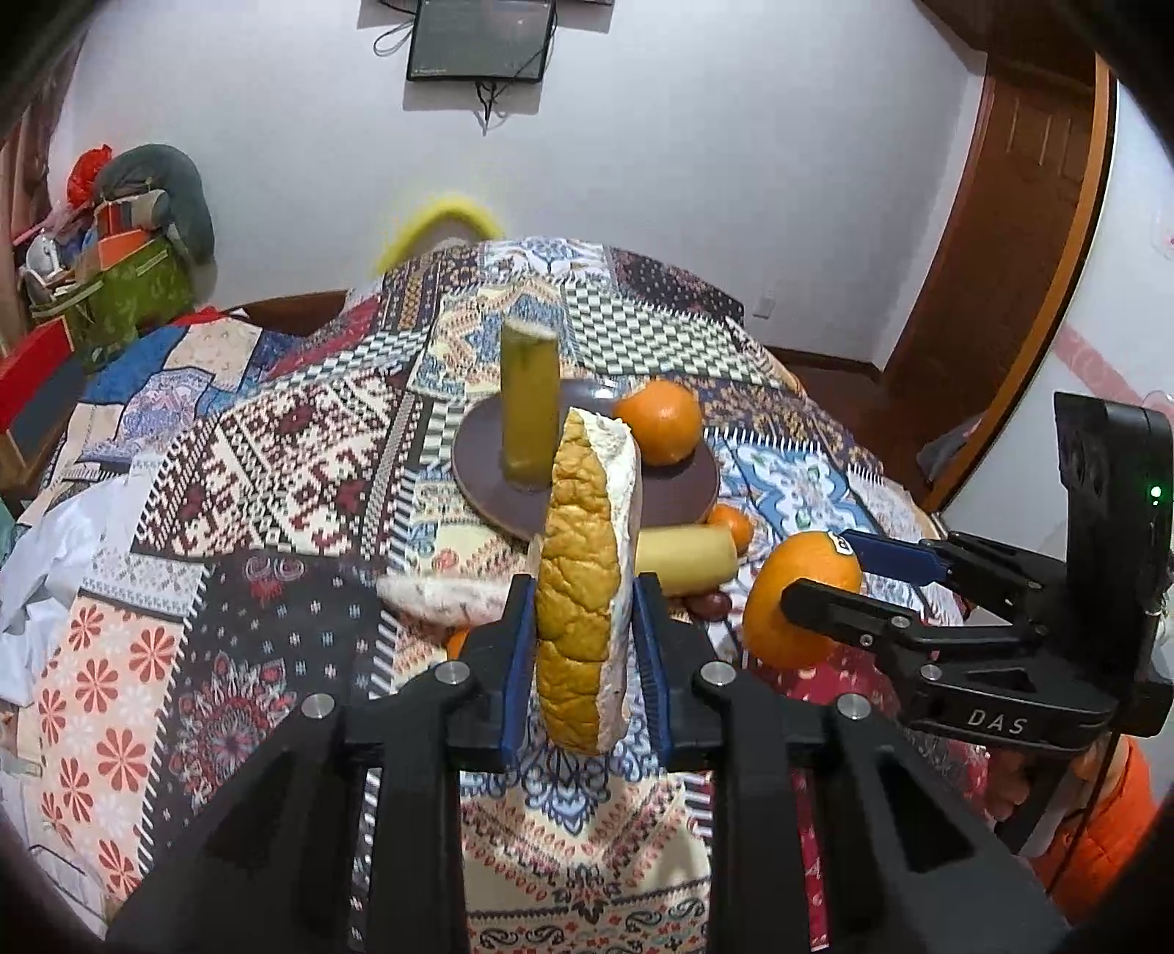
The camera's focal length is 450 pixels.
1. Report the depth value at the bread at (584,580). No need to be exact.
4 in.
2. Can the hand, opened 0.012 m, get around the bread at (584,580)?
No.
